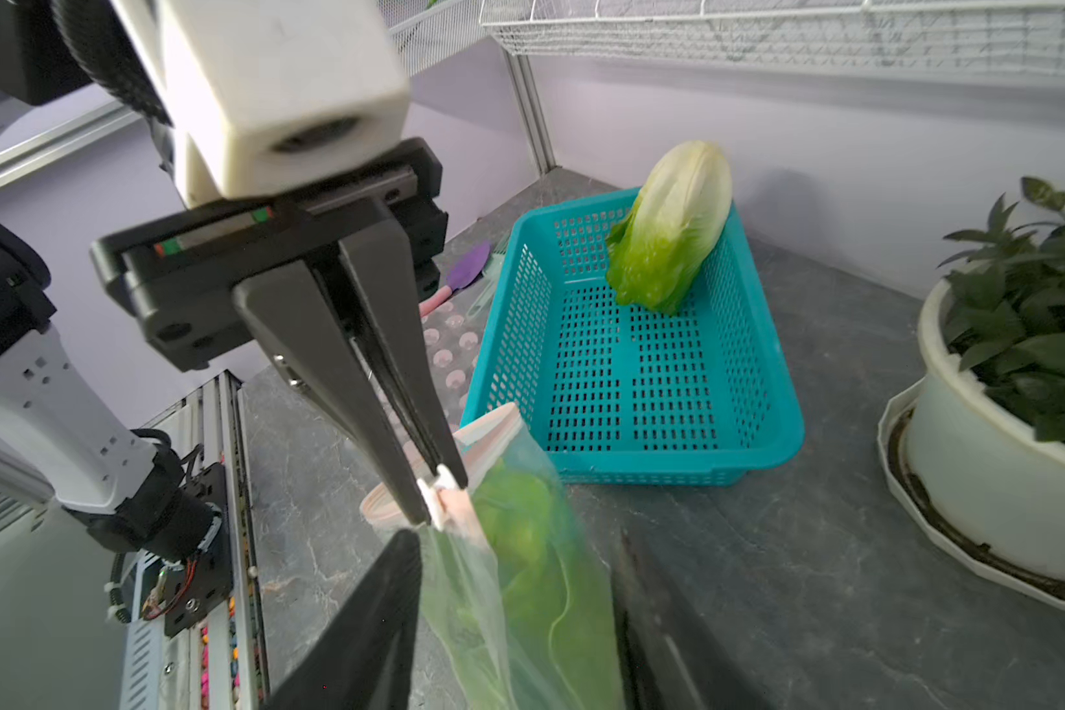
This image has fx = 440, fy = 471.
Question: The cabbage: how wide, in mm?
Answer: 94

